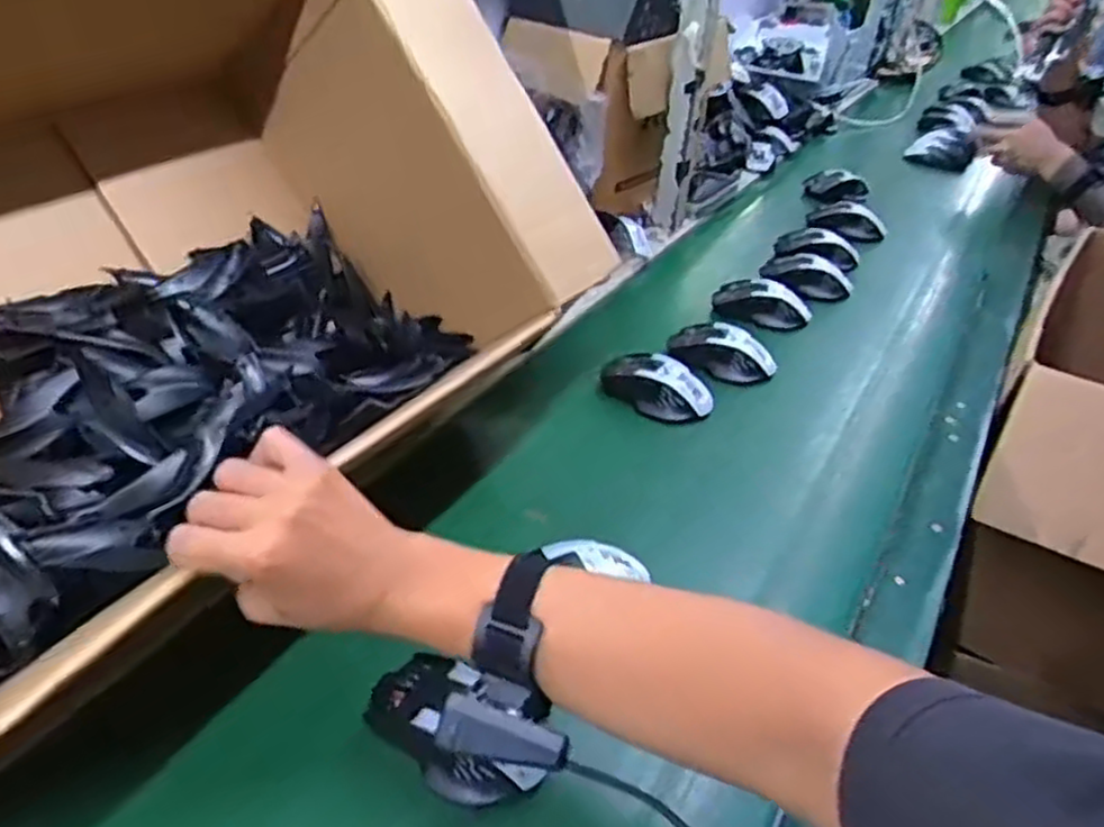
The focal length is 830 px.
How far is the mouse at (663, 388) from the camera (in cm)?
84.2
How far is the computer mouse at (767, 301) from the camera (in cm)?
100.4
